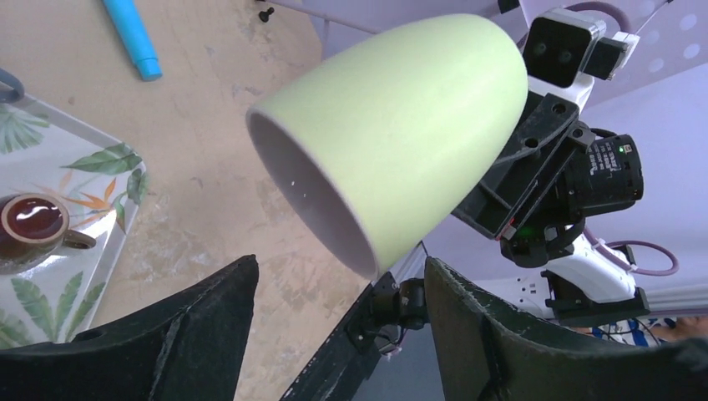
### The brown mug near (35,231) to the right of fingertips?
no

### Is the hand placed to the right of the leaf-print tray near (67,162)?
yes

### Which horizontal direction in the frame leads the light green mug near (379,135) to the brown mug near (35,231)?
left

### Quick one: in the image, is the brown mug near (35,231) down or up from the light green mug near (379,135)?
down

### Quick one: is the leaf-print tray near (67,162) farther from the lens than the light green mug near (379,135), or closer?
farther

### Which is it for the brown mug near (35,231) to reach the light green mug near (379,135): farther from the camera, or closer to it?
closer

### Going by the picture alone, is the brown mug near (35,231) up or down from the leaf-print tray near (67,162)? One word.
down

